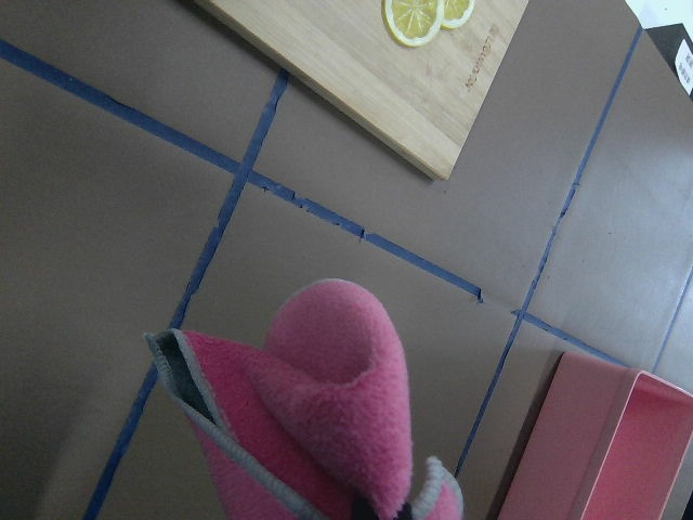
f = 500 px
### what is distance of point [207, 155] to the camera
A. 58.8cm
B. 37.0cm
B.

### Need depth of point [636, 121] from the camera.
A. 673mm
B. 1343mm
A.

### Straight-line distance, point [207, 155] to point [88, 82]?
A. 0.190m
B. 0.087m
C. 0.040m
B.

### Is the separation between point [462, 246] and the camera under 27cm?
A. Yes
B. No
B.

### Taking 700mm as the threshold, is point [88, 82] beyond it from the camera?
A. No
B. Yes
A.

